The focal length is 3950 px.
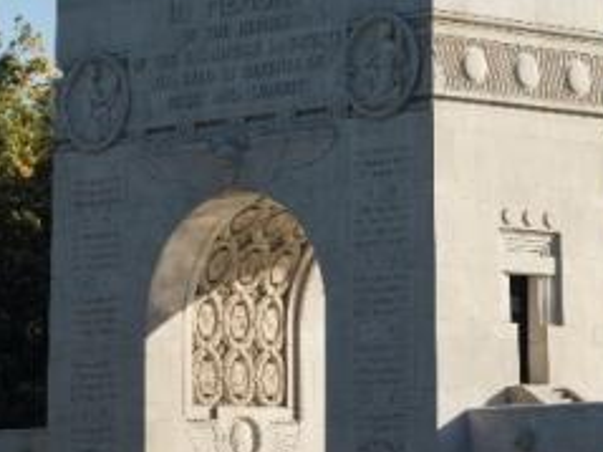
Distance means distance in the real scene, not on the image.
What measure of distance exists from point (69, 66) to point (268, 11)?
4.62 metres

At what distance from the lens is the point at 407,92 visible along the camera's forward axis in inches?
2451

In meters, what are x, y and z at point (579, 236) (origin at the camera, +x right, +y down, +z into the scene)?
(4.51, 0.16, 64.16)

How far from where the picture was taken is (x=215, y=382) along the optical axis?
67.1 meters

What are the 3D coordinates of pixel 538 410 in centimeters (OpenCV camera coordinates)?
(366, 284, 6087)

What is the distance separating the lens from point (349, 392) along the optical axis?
206 ft

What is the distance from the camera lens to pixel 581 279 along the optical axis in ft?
210

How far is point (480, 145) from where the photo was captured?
2465 inches

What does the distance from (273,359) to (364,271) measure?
6071 millimetres

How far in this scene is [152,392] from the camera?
65615 millimetres

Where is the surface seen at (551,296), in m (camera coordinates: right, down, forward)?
(4.05, 1.14, 63.90)

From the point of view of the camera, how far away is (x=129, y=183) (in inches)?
2609

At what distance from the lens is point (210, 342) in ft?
220

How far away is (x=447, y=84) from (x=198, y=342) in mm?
7456

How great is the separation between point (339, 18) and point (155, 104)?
4278 millimetres

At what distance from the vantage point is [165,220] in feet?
215

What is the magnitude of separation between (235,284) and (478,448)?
722cm

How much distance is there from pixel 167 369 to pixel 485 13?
8279 millimetres
